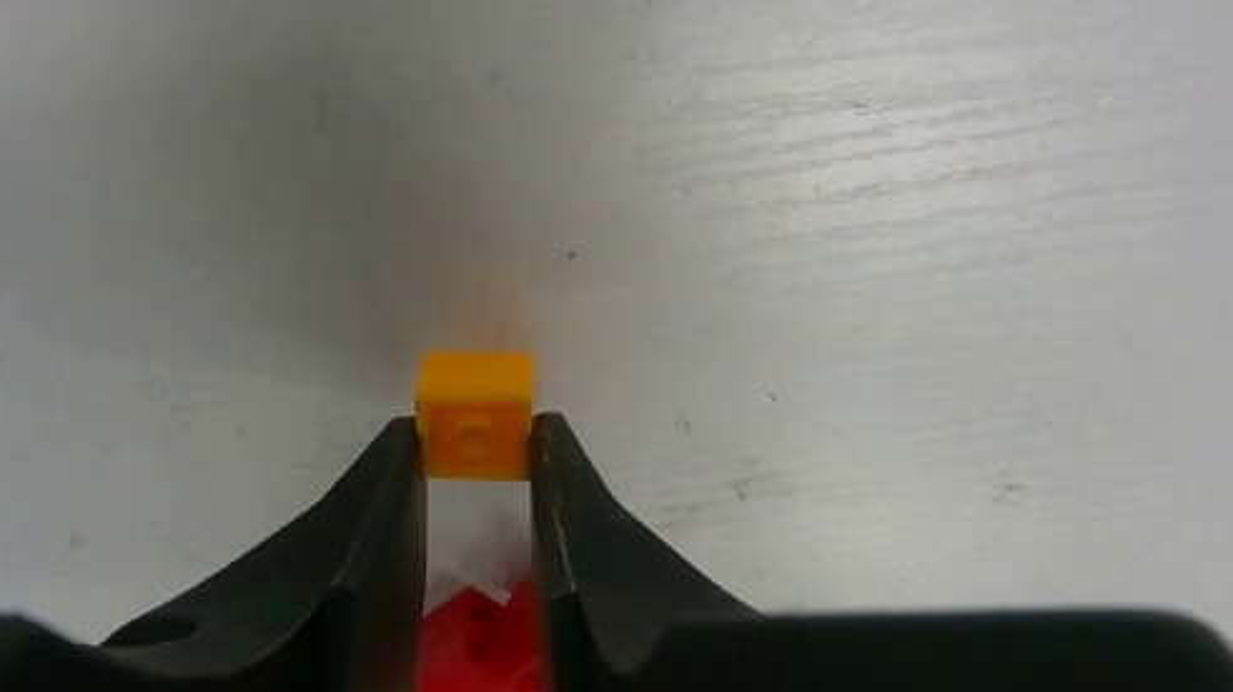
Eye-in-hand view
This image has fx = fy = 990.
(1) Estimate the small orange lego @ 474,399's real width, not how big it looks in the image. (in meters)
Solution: 0.016 meters
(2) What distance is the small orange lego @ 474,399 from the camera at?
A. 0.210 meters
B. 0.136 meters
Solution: B. 0.136 meters
